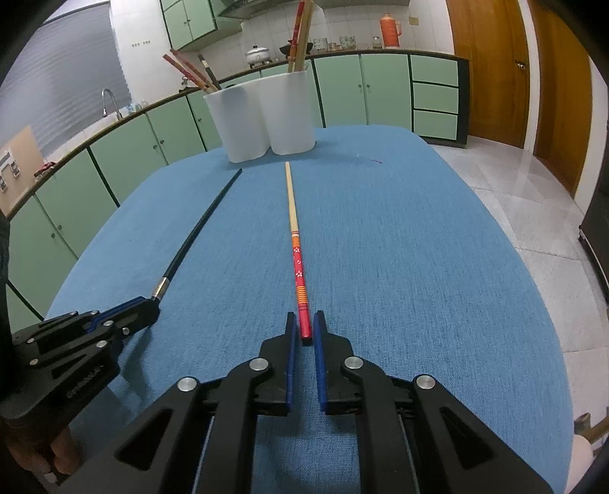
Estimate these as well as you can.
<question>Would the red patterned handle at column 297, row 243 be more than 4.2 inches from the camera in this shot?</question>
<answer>yes</answer>
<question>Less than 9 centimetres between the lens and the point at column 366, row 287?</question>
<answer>no</answer>
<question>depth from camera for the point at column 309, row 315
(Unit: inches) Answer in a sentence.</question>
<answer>From where the picture was taken, the point at column 309, row 315 is about 5.0 inches away.</answer>
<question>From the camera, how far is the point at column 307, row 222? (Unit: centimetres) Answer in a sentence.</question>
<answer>Along the camera's viewing axis, the point at column 307, row 222 is 19.0 centimetres out.</answer>
